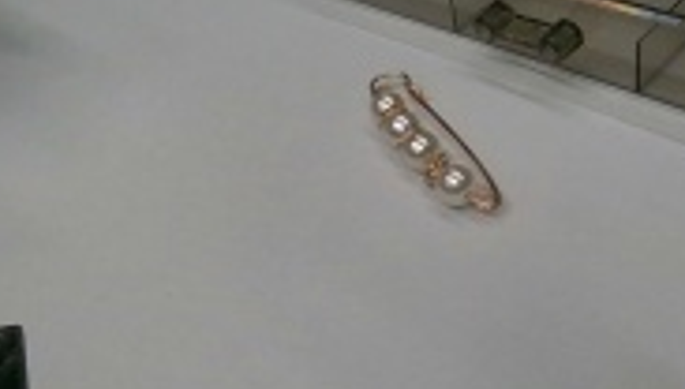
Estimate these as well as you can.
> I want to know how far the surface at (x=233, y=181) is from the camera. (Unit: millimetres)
approx. 267 mm
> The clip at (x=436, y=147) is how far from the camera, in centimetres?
approx. 24.9 cm
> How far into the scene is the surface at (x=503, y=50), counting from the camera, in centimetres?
approx. 28.1 cm
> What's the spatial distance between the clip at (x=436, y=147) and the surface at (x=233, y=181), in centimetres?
approx. 6.7 cm
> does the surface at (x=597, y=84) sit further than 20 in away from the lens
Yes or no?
no
